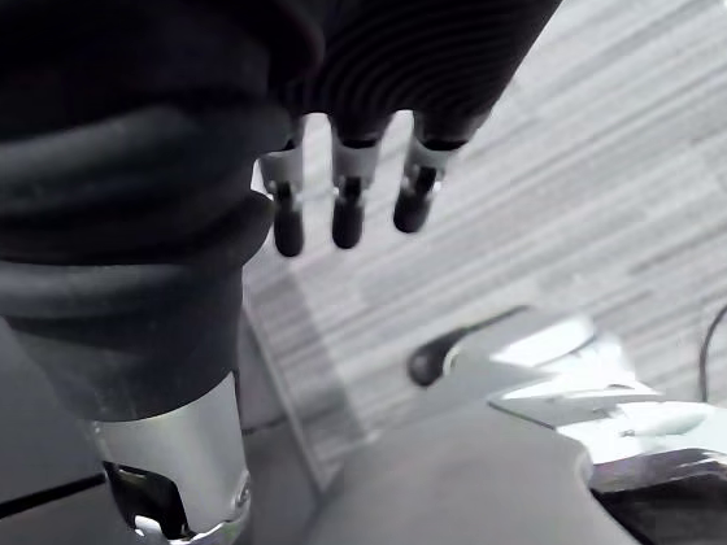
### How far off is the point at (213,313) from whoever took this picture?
0.063m

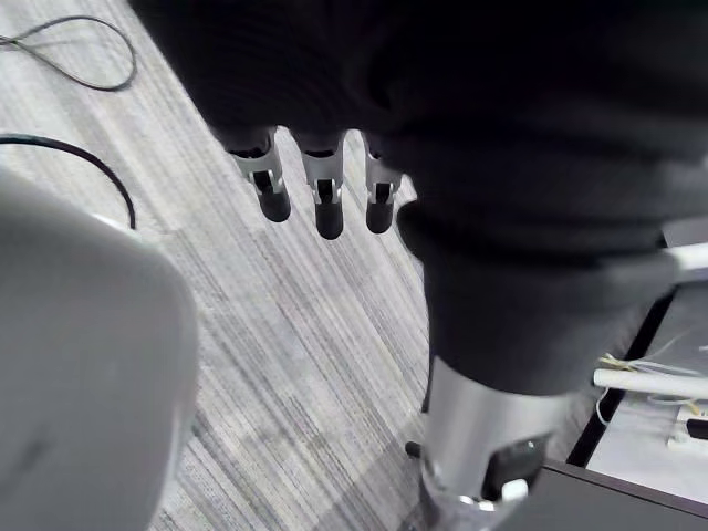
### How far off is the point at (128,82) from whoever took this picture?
0.575m

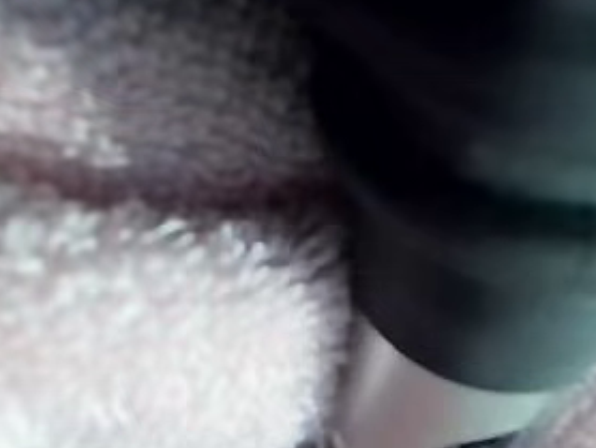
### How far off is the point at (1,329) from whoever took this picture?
0.081m

